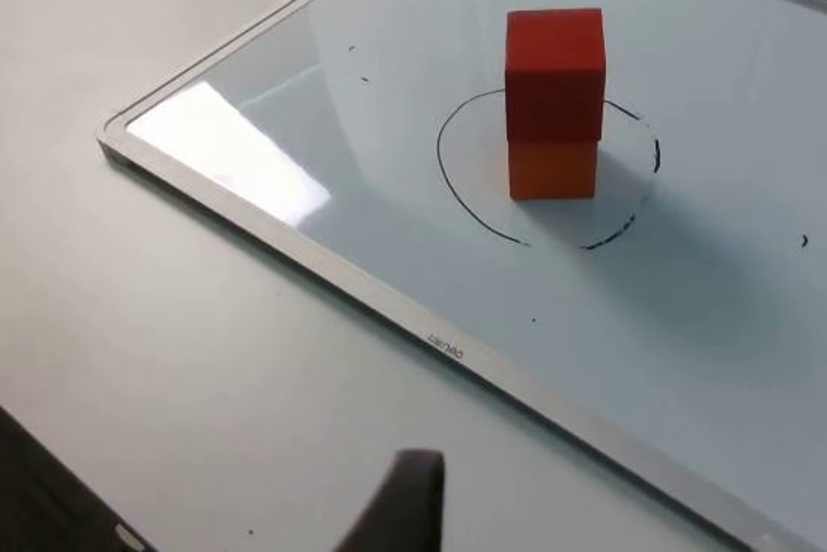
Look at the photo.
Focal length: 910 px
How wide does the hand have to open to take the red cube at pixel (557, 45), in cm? around 4.9 centimeters
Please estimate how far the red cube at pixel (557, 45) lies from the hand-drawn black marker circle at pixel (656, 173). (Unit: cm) around 11.4 centimeters
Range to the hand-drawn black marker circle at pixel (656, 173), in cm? around 53.5 centimeters
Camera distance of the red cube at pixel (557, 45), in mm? around 460 millimeters
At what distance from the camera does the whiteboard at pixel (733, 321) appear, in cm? around 46.5 centimeters
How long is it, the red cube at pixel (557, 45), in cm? around 10.3 centimeters
